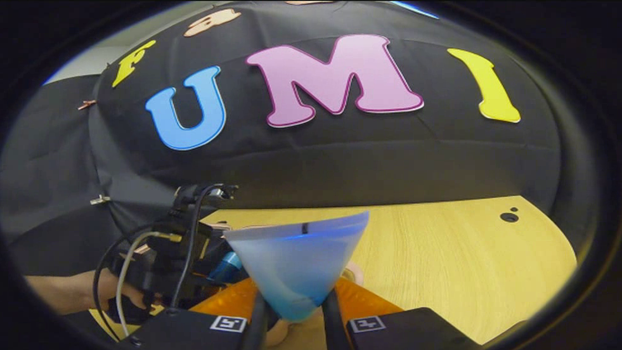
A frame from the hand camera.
Between the point at (357, 137) and the point at (298, 282), what's closest to the camera? Format: JSON
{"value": "point at (298, 282)"}

How far is the point at (153, 144) away from the point at (348, 126), in cm? Format: JSON
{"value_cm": 70.7}

Tell me how far into the scene the point at (256, 253) sits, measured from the camera. [cm] Format: JSON
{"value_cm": 6.8}

